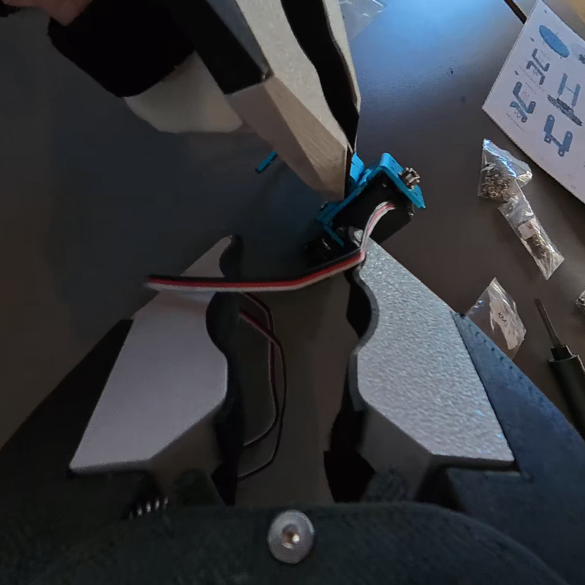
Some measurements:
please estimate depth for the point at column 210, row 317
The camera is 0.096 m from the point at column 210, row 317.

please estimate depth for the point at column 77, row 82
The camera is 0.154 m from the point at column 77, row 82.

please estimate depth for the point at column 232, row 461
The camera is 0.144 m from the point at column 232, row 461.

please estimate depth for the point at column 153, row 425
The camera is 0.071 m from the point at column 153, row 425.

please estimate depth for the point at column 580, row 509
The camera is 0.058 m from the point at column 580, row 509.

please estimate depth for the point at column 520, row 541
The camera is 0.055 m from the point at column 520, row 541.

